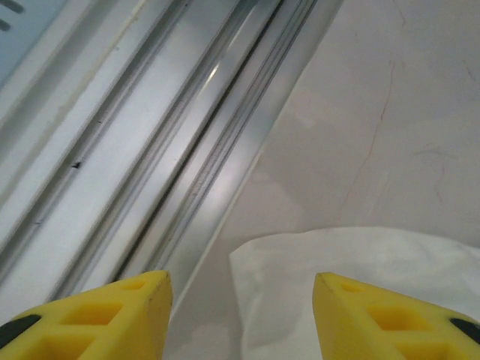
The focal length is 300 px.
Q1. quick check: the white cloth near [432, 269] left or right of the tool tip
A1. right

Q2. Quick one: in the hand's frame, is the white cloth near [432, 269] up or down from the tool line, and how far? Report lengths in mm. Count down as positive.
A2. 50

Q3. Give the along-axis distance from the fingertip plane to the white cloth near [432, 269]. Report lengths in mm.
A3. 60

